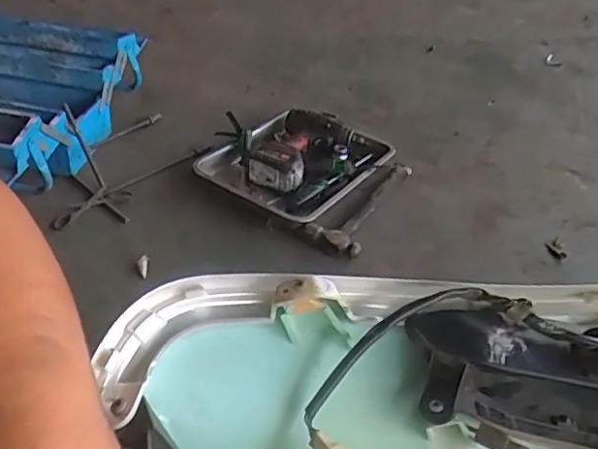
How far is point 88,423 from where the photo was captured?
0.24 meters

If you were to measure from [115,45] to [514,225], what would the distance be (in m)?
0.87

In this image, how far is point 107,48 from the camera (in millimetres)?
1206

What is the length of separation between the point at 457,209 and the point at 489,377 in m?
0.90

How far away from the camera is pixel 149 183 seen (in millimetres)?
1187

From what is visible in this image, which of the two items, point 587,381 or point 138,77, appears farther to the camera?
point 138,77

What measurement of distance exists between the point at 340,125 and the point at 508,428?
3.183 feet

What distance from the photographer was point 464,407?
0.38 meters

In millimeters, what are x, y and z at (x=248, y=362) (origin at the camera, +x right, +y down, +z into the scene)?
(-31, 84, 368)

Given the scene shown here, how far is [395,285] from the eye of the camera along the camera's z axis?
1.307ft

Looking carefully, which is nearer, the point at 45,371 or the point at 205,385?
the point at 45,371

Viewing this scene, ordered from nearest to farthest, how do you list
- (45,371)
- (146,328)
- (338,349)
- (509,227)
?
(45,371)
(146,328)
(338,349)
(509,227)

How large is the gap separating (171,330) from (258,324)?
0.06 meters

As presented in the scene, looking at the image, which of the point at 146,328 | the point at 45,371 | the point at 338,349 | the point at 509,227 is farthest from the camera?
the point at 509,227

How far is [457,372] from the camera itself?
0.37 metres

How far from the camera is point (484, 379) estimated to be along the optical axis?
37.2 centimetres

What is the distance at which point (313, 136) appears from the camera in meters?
1.27

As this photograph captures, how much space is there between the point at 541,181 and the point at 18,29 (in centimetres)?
116.9

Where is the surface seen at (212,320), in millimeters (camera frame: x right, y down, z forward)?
(-53, 59, 368)

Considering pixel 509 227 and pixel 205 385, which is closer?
pixel 205 385

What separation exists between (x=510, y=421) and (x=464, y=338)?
63mm

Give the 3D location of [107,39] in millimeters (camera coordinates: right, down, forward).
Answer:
(-389, -375, 1213)

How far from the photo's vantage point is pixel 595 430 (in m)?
0.39
